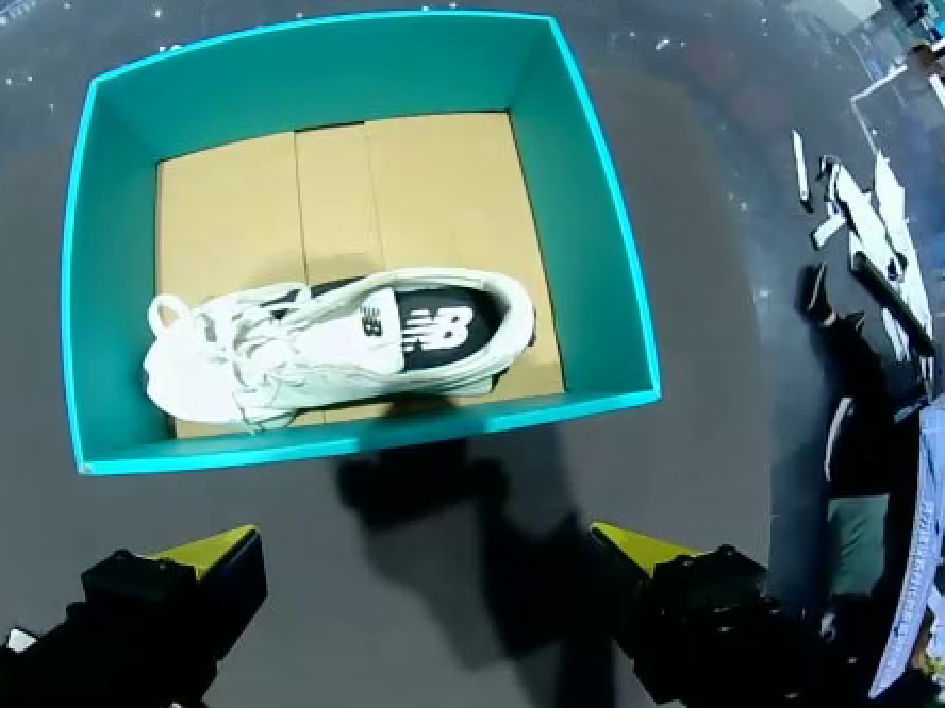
object width the white sneaker at (x=260, y=356)	0.073 metres
viewer distance to the white sneaker at (x=260, y=356)	0.277 metres
the tongue range from camera	0.271 metres
